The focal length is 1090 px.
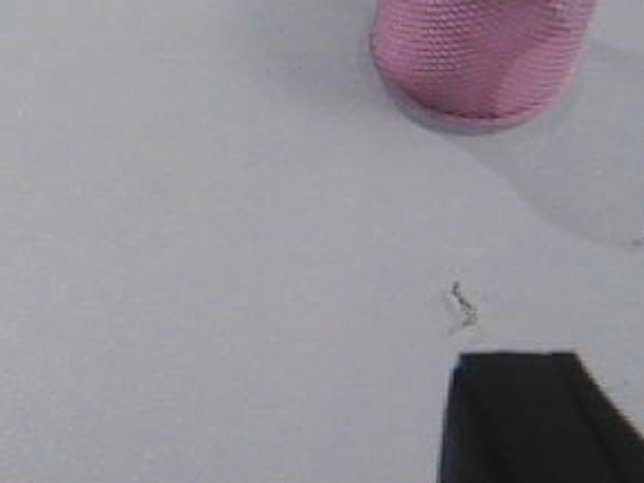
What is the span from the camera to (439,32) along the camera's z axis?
396mm

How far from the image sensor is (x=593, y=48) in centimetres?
45.6

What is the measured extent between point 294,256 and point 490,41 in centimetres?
10.3

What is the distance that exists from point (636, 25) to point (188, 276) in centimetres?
21.5

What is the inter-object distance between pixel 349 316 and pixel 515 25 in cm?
11.5

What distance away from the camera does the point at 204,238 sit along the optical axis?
1.315ft

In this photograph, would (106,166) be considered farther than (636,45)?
No

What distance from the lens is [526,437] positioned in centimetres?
9.9

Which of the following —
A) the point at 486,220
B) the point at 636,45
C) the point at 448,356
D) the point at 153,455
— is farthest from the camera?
the point at 636,45

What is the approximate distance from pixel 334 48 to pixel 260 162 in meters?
0.06

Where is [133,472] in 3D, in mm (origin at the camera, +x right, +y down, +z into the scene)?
(-61, 74, 356)

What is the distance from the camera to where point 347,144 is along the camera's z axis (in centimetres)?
42.5

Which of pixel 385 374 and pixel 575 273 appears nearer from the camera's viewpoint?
pixel 385 374

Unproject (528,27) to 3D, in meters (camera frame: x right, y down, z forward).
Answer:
(0.071, -0.074, 0.382)

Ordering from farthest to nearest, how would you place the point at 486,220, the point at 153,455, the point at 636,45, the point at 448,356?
the point at 636,45 → the point at 486,220 → the point at 448,356 → the point at 153,455

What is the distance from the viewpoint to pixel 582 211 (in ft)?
1.36

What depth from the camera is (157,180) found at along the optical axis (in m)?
0.41

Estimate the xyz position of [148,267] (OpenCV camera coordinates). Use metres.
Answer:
(-0.062, 0.009, 0.393)

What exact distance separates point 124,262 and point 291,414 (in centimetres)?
8.2

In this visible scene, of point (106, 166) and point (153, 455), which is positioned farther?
point (106, 166)

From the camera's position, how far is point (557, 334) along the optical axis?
39.0 centimetres

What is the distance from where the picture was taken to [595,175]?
1.392 feet

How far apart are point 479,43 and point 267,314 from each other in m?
0.12
